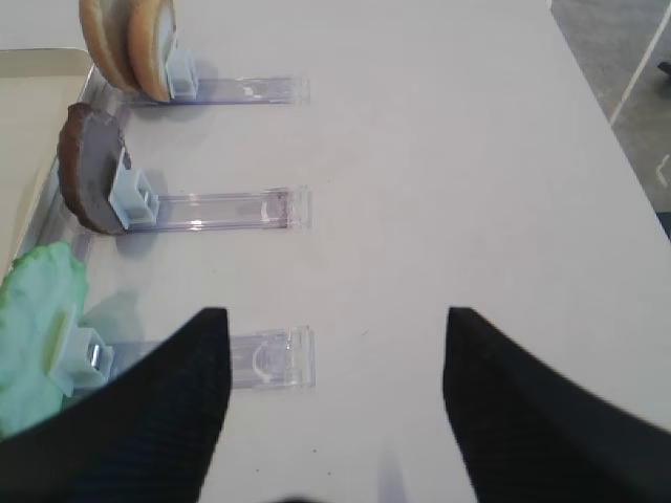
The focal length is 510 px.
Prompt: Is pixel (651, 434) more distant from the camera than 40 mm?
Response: yes

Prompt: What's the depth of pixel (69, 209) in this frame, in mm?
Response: 328 mm

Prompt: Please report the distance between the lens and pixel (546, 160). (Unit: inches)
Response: 17.5 in

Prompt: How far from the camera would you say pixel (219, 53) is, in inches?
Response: 21.0 in

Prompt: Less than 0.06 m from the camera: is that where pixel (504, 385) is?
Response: no

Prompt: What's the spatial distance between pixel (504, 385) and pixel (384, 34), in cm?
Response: 53.2 cm

